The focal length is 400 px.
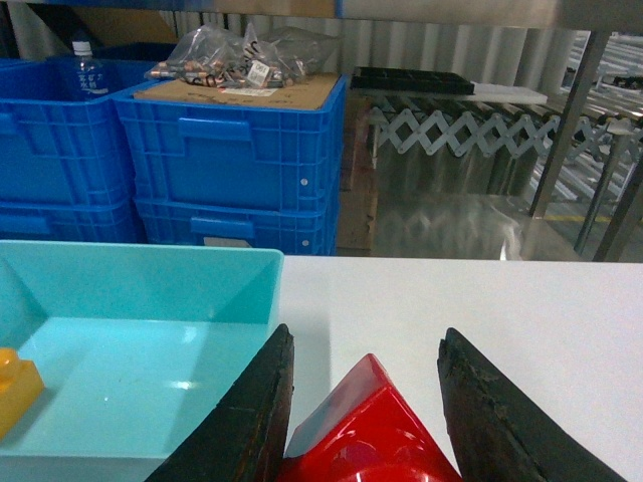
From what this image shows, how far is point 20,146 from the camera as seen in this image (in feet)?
1.894

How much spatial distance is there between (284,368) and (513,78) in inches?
91.82

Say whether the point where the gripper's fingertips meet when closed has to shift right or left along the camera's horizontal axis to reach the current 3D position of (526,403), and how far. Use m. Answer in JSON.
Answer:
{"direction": "right", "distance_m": 0.027}

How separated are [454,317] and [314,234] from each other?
258 millimetres

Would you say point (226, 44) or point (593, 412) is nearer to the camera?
point (593, 412)

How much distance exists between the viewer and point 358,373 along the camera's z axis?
106mm

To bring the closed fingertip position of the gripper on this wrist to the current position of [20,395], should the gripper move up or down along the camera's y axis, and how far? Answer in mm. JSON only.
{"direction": "down", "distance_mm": 104}

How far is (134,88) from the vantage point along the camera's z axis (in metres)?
0.658

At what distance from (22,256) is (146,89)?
1.123 ft

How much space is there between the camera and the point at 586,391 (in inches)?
16.87

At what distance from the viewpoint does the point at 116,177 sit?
626 mm

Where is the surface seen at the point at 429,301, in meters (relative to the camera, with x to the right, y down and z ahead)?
(0.138, 0.068, 0.543)

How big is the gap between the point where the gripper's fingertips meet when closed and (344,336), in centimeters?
37.9

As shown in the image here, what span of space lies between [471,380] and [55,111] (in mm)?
655

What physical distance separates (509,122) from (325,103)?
3.773ft

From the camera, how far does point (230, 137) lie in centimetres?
57.3

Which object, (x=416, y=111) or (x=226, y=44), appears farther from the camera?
(x=416, y=111)

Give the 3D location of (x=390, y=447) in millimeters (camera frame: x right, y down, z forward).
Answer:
(12, 36, 74)

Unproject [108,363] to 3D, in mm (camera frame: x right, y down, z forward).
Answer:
(-226, 116, 418)

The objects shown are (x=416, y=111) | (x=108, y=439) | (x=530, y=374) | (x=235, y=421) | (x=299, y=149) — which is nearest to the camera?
(x=235, y=421)

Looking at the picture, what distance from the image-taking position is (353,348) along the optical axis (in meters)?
0.456

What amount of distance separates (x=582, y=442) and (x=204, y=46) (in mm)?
822

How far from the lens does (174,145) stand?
23.81 inches

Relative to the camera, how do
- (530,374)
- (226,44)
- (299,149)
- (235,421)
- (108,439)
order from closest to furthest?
(235,421) → (108,439) → (530,374) → (299,149) → (226,44)

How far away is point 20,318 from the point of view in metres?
0.453

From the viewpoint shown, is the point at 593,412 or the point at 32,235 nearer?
the point at 593,412

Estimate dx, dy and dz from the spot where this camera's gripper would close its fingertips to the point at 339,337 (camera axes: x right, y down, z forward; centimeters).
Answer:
(0.6, 7.8, 36.8)
